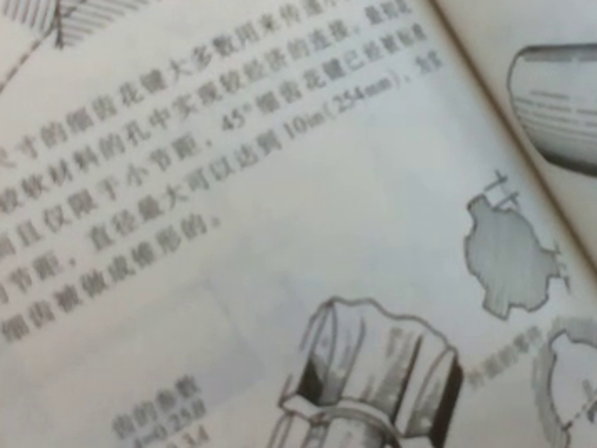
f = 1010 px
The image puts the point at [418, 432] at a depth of 117 millimeters.
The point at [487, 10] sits 130 millimeters from the camera.
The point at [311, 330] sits 117 millimeters from the camera.
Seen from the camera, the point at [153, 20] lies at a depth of 120 millimeters.
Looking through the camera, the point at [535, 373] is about 124 millimeters away.
